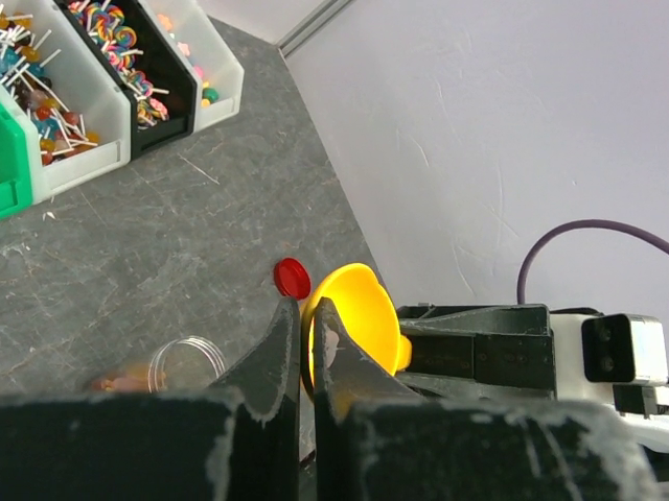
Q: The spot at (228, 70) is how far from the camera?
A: Its depth is about 63.4 cm.
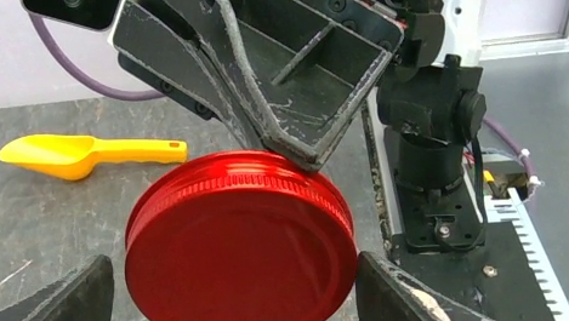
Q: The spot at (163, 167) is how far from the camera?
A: Its depth is about 64.4 cm.
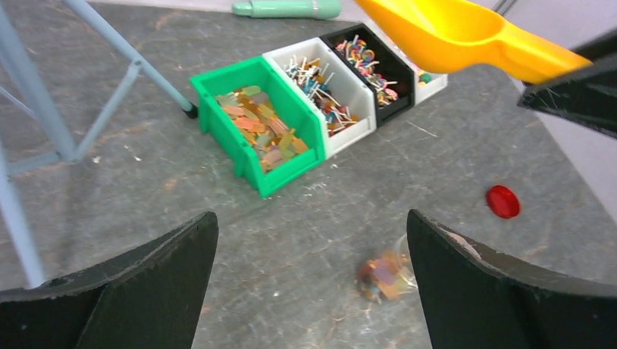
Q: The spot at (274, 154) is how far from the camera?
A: Its depth is about 48.3 cm.
